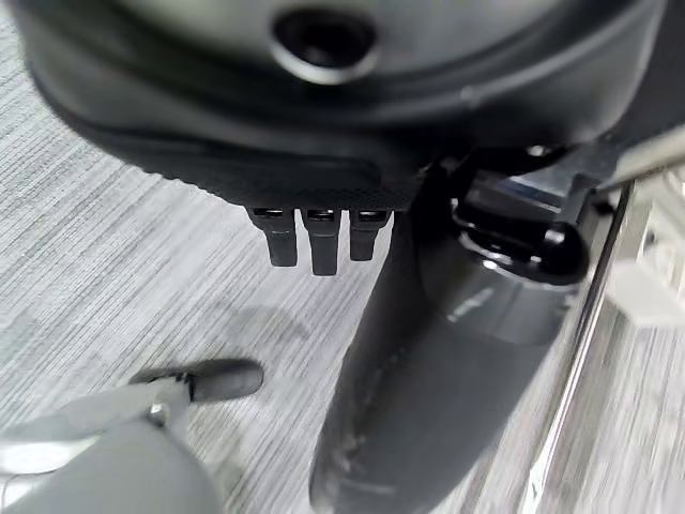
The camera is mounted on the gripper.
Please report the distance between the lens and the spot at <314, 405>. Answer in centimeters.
The spot at <314, 405> sits about 65.1 centimeters away.
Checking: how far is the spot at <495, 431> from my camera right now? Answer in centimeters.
Roughly 8.6 centimeters.
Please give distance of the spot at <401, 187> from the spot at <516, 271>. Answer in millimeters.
It comes to 30 millimeters.
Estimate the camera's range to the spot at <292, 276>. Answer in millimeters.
Maybe 672 millimeters.
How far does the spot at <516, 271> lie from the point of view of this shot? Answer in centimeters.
6.5 centimeters from the camera.
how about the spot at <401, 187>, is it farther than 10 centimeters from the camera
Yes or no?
No
